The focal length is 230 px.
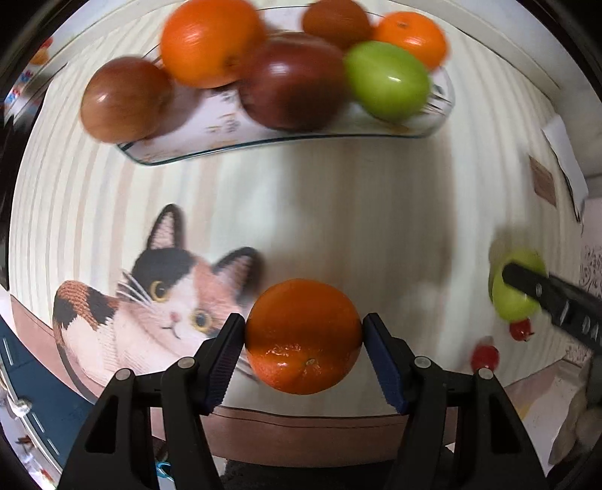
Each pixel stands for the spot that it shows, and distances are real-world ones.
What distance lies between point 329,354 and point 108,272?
7.42 inches

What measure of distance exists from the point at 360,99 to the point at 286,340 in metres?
0.138

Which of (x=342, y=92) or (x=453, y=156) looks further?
(x=453, y=156)

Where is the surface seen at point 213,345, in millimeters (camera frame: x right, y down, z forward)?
(-38, 38, 87)

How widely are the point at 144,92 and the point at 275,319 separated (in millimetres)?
151

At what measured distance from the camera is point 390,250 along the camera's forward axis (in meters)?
0.153

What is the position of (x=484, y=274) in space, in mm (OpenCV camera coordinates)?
(160, 16, 156)

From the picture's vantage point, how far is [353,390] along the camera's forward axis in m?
0.155

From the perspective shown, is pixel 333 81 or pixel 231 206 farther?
pixel 231 206

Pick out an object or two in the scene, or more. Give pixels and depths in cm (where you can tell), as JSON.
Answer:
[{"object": "green apple", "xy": [387, 79], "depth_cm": 9.5}, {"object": "glass tray", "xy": [221, 126]}]

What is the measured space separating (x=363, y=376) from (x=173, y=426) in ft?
0.476

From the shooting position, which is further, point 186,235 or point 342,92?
point 186,235

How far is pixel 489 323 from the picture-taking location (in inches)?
6.22

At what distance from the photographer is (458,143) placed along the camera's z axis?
153mm

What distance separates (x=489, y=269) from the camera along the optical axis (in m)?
0.156

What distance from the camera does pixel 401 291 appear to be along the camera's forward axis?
154 millimetres

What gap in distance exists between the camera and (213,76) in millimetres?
101

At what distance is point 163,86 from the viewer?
96 mm
